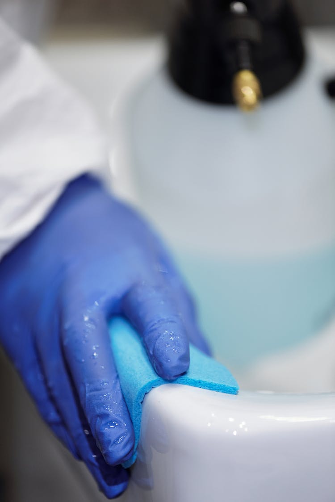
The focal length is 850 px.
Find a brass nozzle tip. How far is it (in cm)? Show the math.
Position in the image: (246, 89)
Edge pixels: (243, 69), (250, 110)
Size in the image = √((250 − 243)² + (110 − 69)²) = 42 px
Real size ≈ 2.6 cm
Distance from the camera = focal length × real size ÷ size in the image = 850 × 2.6 ÷ 42 = 52.6 cm
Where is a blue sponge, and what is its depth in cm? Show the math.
Position in the image: (148, 378)
Edge pixels: (115, 363), (238, 387)
Size in the image = √((238 − 115)² + (387 − 363)²) = 125 px
Real size ≈ 6.3 cm
Distance from the camera = focal length × real size ÷ size in the image = 850 × 6.3 ÷ 125 = 42.8 cm
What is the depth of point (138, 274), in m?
0.489
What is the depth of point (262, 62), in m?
0.579
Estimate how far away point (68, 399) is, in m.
0.491
